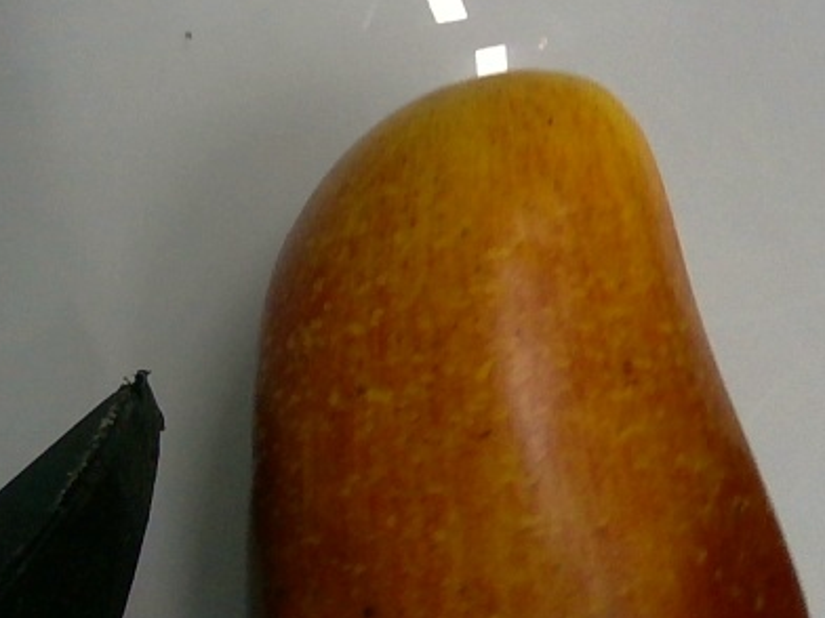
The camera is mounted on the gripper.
The range from the camera to the mango at [518, 427] is 7.8 cm.
